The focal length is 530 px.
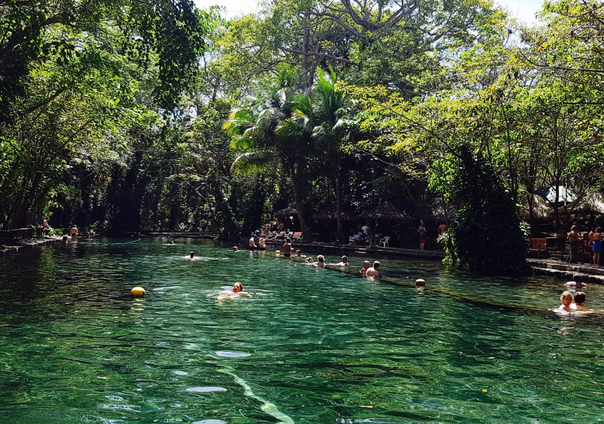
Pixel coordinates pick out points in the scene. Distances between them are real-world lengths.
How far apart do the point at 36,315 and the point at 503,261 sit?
52.9 ft

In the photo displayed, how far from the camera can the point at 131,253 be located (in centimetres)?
2609

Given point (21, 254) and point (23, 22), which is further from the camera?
point (21, 254)

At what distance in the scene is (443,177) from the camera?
2217 centimetres

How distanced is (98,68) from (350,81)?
73.0ft

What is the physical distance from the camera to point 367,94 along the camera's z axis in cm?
2281

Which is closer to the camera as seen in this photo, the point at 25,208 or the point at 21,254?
the point at 21,254

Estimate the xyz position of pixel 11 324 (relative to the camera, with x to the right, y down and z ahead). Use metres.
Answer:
(-4.89, 1.90, 8.88)

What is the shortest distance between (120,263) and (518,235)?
15407mm

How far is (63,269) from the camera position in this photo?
17938mm

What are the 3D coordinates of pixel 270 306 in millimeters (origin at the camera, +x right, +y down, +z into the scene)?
(-707, 2122, 11852)

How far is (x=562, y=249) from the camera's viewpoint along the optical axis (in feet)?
77.2

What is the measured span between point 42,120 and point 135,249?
9.36m

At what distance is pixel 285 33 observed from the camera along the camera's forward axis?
4341cm

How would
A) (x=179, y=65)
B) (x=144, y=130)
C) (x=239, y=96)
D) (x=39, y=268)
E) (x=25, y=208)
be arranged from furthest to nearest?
(x=239, y=96) > (x=144, y=130) > (x=25, y=208) > (x=39, y=268) > (x=179, y=65)

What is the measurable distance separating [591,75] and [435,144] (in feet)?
23.0

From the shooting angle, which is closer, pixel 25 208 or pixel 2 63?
pixel 2 63

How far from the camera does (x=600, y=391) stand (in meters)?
6.23

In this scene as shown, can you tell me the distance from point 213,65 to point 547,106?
108ft

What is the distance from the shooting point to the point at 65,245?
96.2 ft

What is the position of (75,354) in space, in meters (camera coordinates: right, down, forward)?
(-3.06, 1.93, 7.12)

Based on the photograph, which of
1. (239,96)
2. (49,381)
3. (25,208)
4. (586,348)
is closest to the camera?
(49,381)

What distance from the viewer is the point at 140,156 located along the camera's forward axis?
146ft
